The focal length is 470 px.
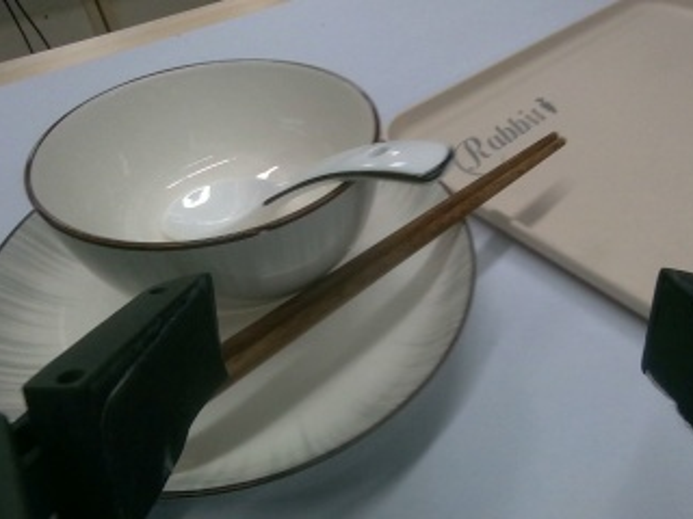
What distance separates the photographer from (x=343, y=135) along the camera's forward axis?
18.5cm

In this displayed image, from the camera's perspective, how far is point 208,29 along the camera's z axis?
0.400 m

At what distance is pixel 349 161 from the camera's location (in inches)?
5.41

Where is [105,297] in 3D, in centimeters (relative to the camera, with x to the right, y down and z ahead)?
(-10.0, 1.6, 20.4)

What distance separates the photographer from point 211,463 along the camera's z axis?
15.5 cm

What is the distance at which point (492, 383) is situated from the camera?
6.89 inches

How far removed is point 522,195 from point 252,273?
0.532 feet

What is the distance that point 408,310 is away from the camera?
0.189 m

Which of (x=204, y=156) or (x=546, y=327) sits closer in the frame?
(x=546, y=327)

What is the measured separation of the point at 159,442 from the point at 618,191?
252 mm

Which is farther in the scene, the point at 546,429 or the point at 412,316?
the point at 412,316

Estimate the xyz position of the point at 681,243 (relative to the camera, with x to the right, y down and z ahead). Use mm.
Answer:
(164, -8, 216)

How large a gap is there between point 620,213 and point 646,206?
0.017 metres

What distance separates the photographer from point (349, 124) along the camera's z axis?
7.19 inches

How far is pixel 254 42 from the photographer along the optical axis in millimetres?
381

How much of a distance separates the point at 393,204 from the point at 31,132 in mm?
234

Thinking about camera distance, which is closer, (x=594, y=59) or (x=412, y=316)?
(x=412, y=316)
